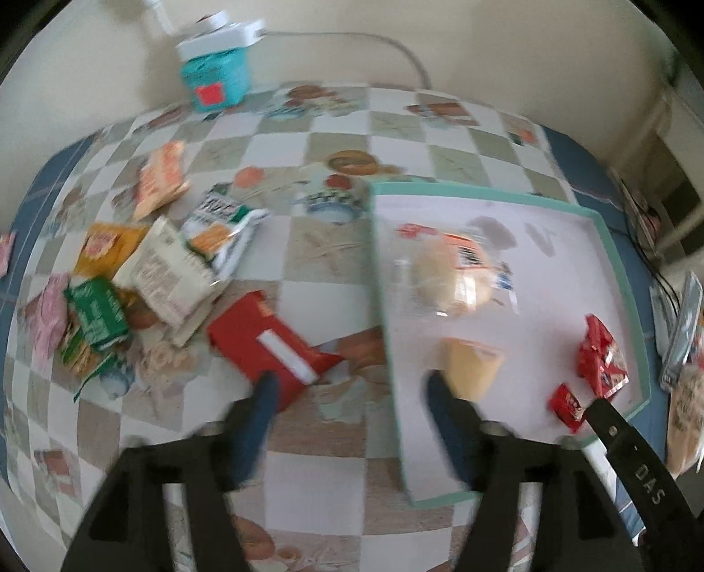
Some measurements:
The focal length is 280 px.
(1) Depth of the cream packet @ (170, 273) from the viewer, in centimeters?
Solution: 16.6 centimeters
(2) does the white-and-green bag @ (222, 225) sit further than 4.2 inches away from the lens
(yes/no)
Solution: Yes
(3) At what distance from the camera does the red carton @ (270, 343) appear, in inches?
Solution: 6.1 inches
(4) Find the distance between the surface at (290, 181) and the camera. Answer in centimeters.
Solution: 24.0 centimeters
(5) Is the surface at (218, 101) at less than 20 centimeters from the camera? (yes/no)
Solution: No
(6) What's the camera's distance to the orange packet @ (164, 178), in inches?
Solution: 7.9 inches
